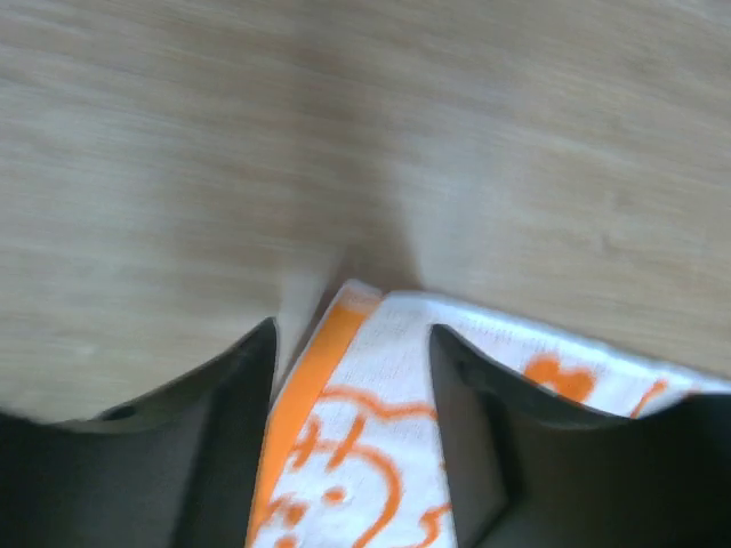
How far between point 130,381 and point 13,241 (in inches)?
2.47

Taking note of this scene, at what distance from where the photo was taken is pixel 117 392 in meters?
0.169

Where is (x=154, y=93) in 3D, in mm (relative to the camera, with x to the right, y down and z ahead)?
(-57, -49, 119)

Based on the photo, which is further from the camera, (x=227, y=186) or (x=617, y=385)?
(x=617, y=385)

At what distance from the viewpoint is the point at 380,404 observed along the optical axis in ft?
0.620

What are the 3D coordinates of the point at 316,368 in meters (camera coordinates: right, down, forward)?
(-0.019, 0.036, 0.174)

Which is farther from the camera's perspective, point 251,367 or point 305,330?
point 305,330

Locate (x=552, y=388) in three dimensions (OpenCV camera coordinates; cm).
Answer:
(8.2, 5.0, 19.8)

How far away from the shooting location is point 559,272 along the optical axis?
0.166 metres

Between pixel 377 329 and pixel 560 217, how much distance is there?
0.250 feet

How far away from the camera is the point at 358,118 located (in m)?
0.130

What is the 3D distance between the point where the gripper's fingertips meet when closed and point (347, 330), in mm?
18

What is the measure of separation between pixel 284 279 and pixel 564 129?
10.2 cm

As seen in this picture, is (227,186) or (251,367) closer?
(251,367)

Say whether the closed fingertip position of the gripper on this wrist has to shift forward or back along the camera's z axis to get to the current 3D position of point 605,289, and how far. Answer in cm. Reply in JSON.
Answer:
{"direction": "forward", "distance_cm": 2.4}

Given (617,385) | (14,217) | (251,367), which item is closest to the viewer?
(251,367)

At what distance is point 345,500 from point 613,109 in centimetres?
20.2

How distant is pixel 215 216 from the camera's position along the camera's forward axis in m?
0.139

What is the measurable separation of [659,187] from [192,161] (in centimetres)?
15.4

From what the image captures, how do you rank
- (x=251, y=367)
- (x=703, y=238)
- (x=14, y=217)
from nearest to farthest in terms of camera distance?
(x=251, y=367) < (x=14, y=217) < (x=703, y=238)

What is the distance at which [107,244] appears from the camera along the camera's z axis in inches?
5.47

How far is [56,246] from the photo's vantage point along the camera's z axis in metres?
0.137

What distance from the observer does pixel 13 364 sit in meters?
0.156

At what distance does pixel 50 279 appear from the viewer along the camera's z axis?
0.142 m

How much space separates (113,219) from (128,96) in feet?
0.122

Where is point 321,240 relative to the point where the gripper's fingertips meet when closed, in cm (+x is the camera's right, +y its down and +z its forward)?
(-1.1, -3.0, -0.2)

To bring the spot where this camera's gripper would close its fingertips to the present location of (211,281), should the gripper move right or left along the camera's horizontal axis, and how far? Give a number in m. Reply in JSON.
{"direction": "left", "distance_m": 0.048}
